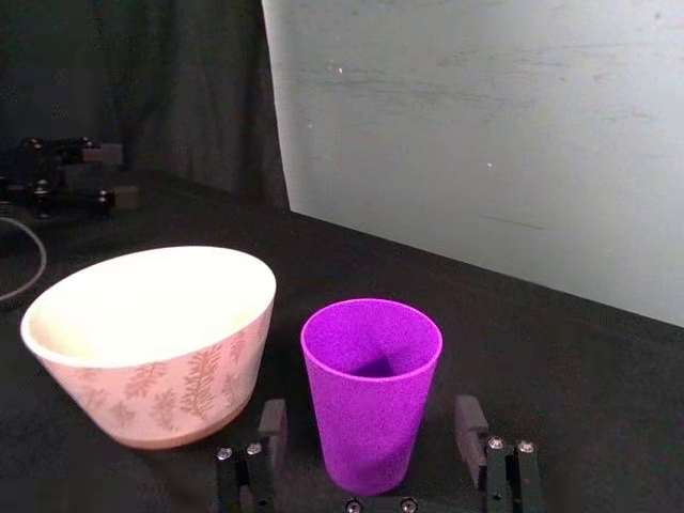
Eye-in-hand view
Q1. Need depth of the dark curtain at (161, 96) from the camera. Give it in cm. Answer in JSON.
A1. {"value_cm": 83}

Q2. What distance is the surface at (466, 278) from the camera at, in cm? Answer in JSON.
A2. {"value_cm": 42}

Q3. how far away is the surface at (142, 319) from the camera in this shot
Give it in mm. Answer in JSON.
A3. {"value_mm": 292}

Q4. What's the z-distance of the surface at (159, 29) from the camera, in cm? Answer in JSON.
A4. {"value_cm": 79}

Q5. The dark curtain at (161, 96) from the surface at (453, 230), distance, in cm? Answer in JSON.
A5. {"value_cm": 63}

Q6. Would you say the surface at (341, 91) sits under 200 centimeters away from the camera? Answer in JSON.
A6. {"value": true}

